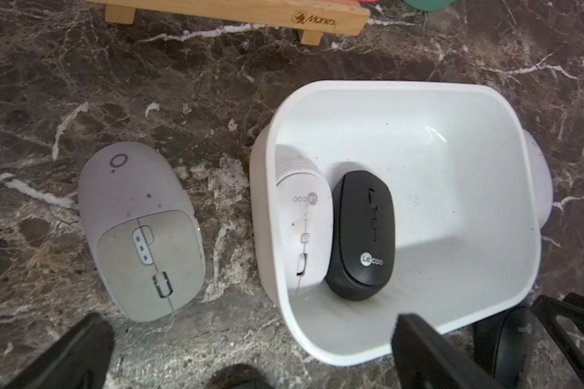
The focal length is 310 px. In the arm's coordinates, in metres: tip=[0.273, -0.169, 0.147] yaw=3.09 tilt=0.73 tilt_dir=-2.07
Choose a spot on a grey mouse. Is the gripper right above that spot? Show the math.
Grey mouse: pixel (140, 233)
Where the gripper would land: (190, 271)
Gap right in the picture ≈ -0.031 m
Gap up in the picture ≈ 0.022 m
Picture right, in the arm's axes = (cos(yaw), sin(yaw)) = (cos(3.09), sin(3.09)) = (-0.999, 0.052)
Picture up, in the arm's axes = (-sin(yaw), cos(yaw)) = (-0.052, -0.999)
Move = gap right × picture right + gap up × picture up = -0.031 × (-0.999, 0.052) + 0.022 × (-0.052, -0.999) = (0.030, -0.024) m
Target = tip + move = (0.273, -0.169) + (0.030, -0.024) = (0.303, -0.193) m
Distance to move = √(0.030² + (-0.024)²) = 0.038 m
Lined up (within 0.02 m)? 0.038 ≥ 0.02, so no
